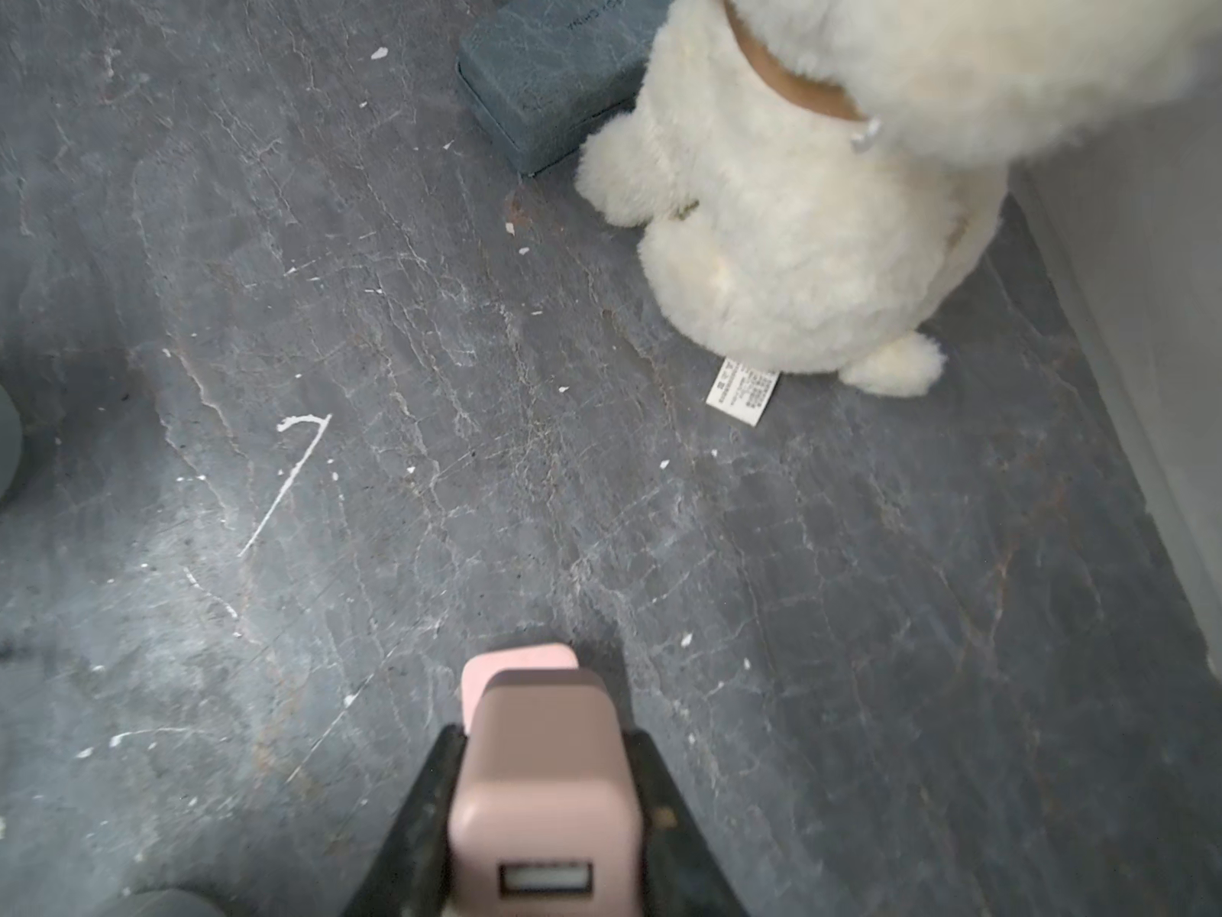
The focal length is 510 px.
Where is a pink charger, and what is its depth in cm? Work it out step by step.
Location: (547, 813)
Edges: (457, 780), (632, 780)
Apparent size = 632 − 457 = 175 px
Actual size ≈ 2.4 cm
Distance from the camera = focal length × actual size ÷ apparent size = 510 × 2.4 ÷ 175 = 7.0 cm
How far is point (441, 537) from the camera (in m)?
0.225
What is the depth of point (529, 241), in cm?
25.8
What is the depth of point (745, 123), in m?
0.154
